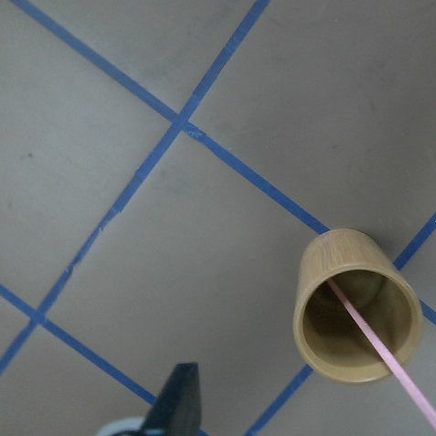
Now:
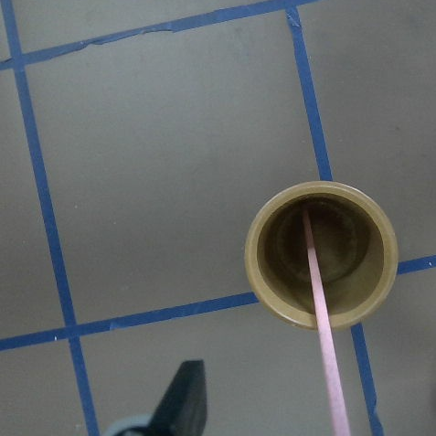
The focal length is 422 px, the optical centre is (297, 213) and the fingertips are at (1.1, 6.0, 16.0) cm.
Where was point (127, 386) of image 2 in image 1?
out of view
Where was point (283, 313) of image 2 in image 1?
[363, 377]
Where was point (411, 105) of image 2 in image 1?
[330, 121]
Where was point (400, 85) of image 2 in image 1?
[310, 113]
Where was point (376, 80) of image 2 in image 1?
[289, 125]
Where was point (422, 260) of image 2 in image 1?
[428, 223]
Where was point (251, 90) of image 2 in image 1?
[210, 206]
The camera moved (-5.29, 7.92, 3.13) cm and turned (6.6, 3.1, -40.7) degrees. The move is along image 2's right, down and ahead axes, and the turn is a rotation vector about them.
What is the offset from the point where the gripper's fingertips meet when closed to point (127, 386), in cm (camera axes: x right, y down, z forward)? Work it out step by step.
In image 1: out of view, so can't triangulate
Estimated depth ≈ 35.9 cm
Right of the camera = (x − centre x) × depth / focal length = (127 − 297) × 35.9 / 422 = -14.5 cm
Down from the camera = (y − centre y) × depth / focal length = (386 − 213) × 35.9 / 422 = 14.7 cm
From the fingertips = (right, down, depth) − fingertips = (-14.5, 14.7, 35.9) − (1.1, 6.0, 16.0) = (-15.6, 8.7, 19.9) cm
Would closing now pinch that exact spot? no
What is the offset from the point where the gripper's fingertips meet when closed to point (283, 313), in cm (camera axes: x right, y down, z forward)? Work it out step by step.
In image 1: (363, 377)
Lens distortion: small
Without the rotation = (363, 377) rotated by (-6.6, -3.1, 40.7) degrees = (198, 428)
Parallax in y = 428 − 313 = 115 px
Pixels from centre = 428 − 213 = 215 px
Depth = (focal length × move down − pixels from centre × move ahead) / parallax = (422 × 7.92 − 215 × 3.13) / 115 = (3342.24 − 672.95) / 115 = 2669.29 / 115 = 23.2 cm
Right of the camera = (x − centre x) × depth / focal length = (283 − 297) × 23.2 / 422 = -0.8 cm
Down from the camera = (y − centre y) × depth / focal length = (313 − 213) × 23.2 / 422 = 5.5 cm
From the fingertips = (right, down, depth) − fingertips = (-0.8, 5.5, 23.2) − (1.1, 6.0, 16.0) = (-1.9, -0.5, 7.2) cm
Would closing now pinch that exact spot? no
